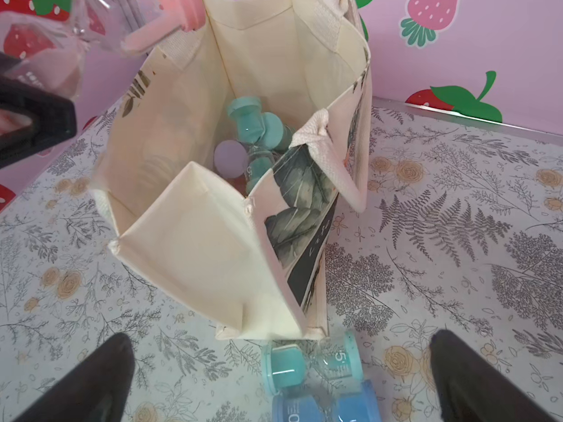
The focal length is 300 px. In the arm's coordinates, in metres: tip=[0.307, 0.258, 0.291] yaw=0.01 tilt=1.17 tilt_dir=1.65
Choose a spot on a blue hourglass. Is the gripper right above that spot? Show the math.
Blue hourglass: at (324, 417)
Where the gripper would land: (325, 420)
Error right in the image ≈ -0.001 m
Error up in the image ≈ 0.002 m
Image right, in the arm's axes = (cos(yaw), sin(yaw)) = (cos(0.01), sin(0.01)) = (1.000, 0.010)
Image up, in the arm's axes = (-sin(yaw), cos(yaw)) = (-0.010, 1.000)
Move = error right * image right + error up * image up = -0.001 * (1.000, 0.010) + 0.002 * (-0.010, 1.000) = (-0.001, 0.002) m
Goal = tip + move = (0.307, 0.258) + (-0.001, 0.002) = (0.306, 0.260) m
Length of the move = sqrt((-0.001)^2 + 0.002^2) = 0.002 m
Lined up (within 0.02 m)? 0.002 < 0.02, so yes
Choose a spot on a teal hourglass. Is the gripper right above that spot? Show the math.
Teal hourglass: at (308, 366)
Where the gripper would land: (325, 420)
Error right in the image ≈ -0.015 m
Error up in the image ≈ 0.045 m
Image right, in the arm's axes = (cos(yaw), sin(yaw)) = (cos(0.01), sin(0.01)) = (1.000, 0.010)
Image up, in the arm's axes = (-sin(yaw), cos(yaw)) = (-0.010, 1.000)
Move = error right * image right + error up * image up = -0.015 * (1.000, 0.010) + 0.045 * (-0.010, 1.000) = (-0.015, 0.045) m
Goal = tip + move = (0.307, 0.258) + (-0.015, 0.045) = (0.292, 0.303) m
Length of the move = sqrt((-0.015)^2 + 0.045^2) = 0.047 m
Lined up (within 0.02 m)? 0.047 >= 0.02, so no
